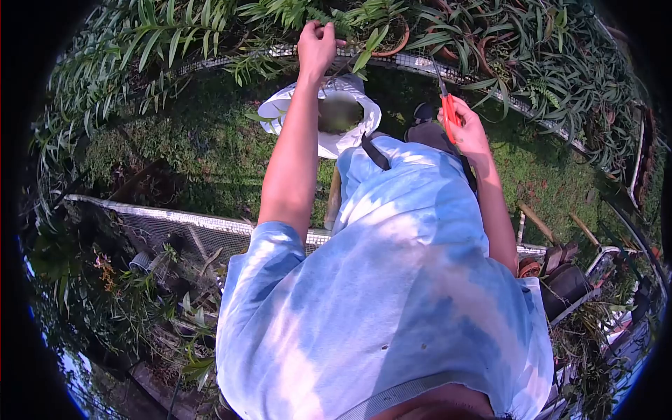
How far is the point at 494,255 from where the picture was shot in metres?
0.341

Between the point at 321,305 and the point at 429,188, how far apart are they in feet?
0.765

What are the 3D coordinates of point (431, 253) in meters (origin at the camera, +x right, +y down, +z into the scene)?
(0.094, 0.043, 0.227)

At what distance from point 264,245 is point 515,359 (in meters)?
0.326

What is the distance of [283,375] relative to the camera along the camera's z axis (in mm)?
145

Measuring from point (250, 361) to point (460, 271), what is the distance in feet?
0.756

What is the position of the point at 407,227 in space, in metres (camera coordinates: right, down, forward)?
(0.077, 0.015, 0.273)

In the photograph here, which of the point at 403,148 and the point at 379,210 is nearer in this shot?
the point at 379,210

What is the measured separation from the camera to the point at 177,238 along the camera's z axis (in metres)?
0.772

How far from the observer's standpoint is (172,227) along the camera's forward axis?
758mm

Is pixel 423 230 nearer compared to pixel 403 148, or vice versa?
pixel 423 230

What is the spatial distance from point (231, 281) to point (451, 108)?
0.491 m

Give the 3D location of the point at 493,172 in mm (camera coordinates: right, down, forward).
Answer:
(276, -81, 338)

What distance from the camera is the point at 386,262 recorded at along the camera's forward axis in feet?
0.720

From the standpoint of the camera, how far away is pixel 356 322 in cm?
16.9

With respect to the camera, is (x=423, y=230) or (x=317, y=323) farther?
(x=423, y=230)

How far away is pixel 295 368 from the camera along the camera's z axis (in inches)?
5.89

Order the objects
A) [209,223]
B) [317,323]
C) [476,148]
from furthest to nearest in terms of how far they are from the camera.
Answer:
[209,223], [476,148], [317,323]

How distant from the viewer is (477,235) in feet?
0.951

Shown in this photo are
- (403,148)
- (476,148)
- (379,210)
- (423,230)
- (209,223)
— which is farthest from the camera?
(209,223)

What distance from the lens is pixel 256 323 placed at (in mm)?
172

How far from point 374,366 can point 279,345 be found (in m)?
0.089

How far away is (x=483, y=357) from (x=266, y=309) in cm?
21.0
